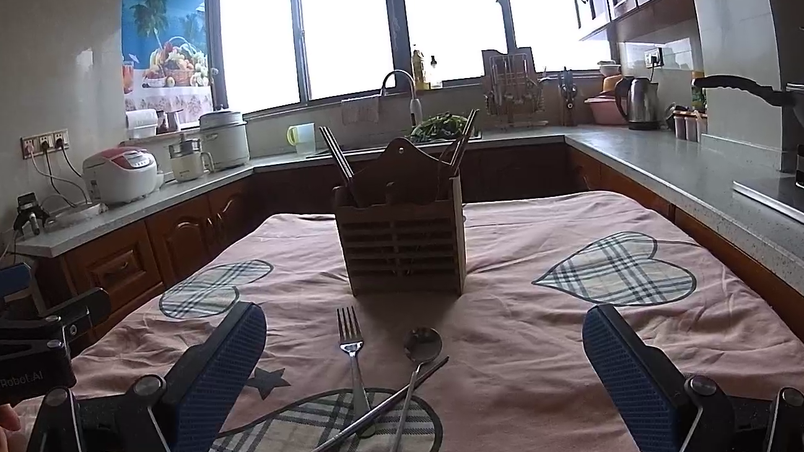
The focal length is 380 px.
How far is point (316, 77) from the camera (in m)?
2.357
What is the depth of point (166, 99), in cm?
189.4
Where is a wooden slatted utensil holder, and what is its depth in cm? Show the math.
Position in the image: (405, 239)
Endpoints: (394, 139), (403, 291)
Span in pixels = √((403 - 394)² + (291 - 139)²) = 152 px
True span ≈ 19.3 cm
Depth = focal length · true span / span in pixels = 380 · 19.3 / 152 = 48.2 cm
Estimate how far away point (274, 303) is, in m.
0.448
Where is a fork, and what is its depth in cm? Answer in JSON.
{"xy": [350, 335], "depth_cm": 37.8}
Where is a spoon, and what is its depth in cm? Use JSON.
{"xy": [422, 346], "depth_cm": 32.2}
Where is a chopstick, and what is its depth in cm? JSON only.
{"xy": [377, 410], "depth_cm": 26.1}
